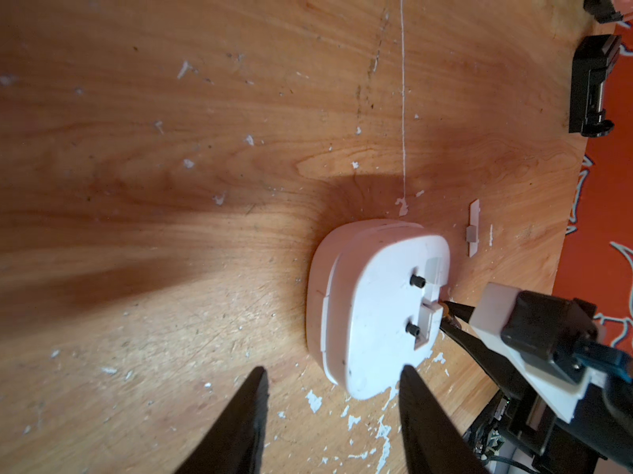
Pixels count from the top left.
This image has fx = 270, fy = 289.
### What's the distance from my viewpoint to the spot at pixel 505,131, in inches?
10in

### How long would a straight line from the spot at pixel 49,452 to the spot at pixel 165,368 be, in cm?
4cm

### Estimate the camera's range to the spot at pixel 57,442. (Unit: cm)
11cm

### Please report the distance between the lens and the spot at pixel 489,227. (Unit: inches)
11in

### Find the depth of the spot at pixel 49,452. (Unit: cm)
11cm

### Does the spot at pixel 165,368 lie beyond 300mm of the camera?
No

